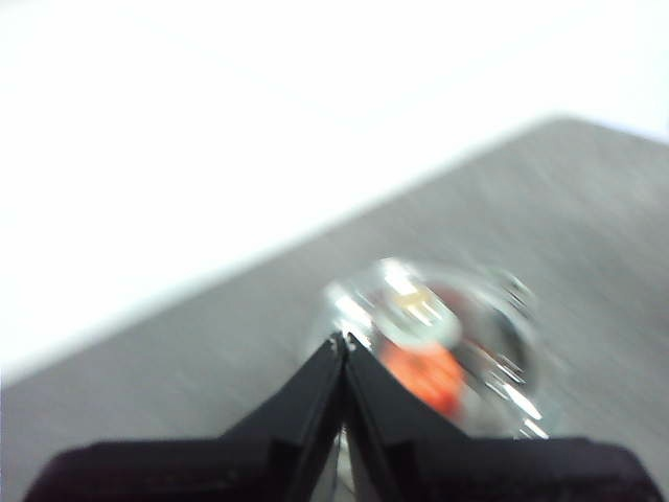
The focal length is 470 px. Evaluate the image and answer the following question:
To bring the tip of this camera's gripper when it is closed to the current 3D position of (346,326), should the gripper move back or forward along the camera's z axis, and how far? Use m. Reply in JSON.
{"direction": "forward", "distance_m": 0.409}

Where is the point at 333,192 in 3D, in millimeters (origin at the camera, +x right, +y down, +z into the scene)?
(-16, -118, 949)

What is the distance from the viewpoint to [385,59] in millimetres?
877

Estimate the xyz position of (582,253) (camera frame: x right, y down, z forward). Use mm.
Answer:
(378, 3, 748)

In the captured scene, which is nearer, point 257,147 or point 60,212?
point 60,212

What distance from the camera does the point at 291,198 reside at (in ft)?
2.956

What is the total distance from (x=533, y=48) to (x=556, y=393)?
80.7cm

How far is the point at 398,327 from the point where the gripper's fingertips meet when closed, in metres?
0.336

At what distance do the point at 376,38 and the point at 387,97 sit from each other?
0.111 metres

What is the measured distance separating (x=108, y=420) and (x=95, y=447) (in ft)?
2.277

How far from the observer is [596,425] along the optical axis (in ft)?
1.717

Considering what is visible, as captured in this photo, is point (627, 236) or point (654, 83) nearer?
point (627, 236)

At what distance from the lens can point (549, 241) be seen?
2.580 feet

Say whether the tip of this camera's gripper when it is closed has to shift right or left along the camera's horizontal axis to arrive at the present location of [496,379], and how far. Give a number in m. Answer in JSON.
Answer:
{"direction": "right", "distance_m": 0.171}

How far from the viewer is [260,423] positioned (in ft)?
0.274

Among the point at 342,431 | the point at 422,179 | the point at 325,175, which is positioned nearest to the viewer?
the point at 342,431

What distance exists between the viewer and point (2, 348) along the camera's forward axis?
0.726 m

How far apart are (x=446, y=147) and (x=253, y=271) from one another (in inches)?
20.19

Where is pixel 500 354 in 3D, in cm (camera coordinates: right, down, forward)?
(17.6, 11.4, 52.9)

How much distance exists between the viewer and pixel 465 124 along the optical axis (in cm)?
105.7

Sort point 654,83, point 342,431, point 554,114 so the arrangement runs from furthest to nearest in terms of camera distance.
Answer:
point 654,83 → point 554,114 → point 342,431

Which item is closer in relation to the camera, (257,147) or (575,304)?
(575,304)

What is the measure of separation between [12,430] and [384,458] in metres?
0.787

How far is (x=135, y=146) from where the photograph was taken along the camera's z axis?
71.0 centimetres

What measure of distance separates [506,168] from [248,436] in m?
0.999

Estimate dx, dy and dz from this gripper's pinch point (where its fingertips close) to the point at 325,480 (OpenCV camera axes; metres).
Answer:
(-0.003, 0.021, -0.032)

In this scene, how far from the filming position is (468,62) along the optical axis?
0.980 m
